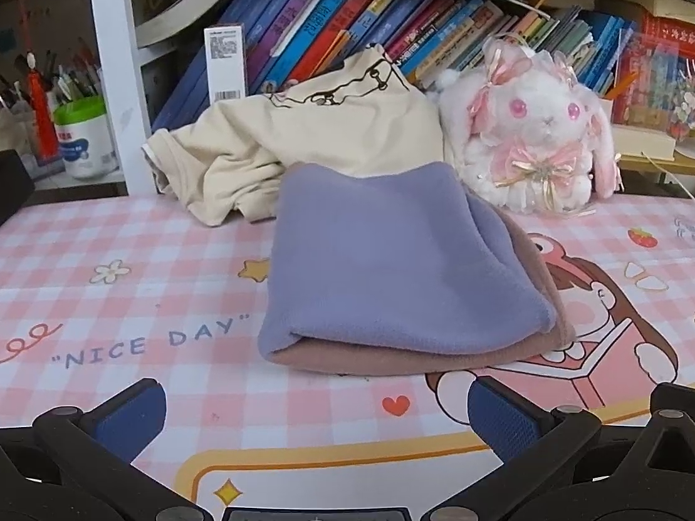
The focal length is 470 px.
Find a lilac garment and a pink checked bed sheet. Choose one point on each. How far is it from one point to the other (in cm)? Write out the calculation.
Lilac garment: pixel (409, 262), depth ≈ 32.1 cm
Pink checked bed sheet: pixel (89, 299), depth ≈ 36.8 cm
Gap in the image plane ≈ 26.2 cm
Depth gap = 36.8 - 32.1 = 4.7 cm
Total distance = sqrt(gap in the image plane^2 + depth gap^2) = sqrt(26.2^2 + 4.7^2) = 26.6 cm
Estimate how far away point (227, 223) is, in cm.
46.4
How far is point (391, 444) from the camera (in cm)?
24.8
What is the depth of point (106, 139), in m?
0.563
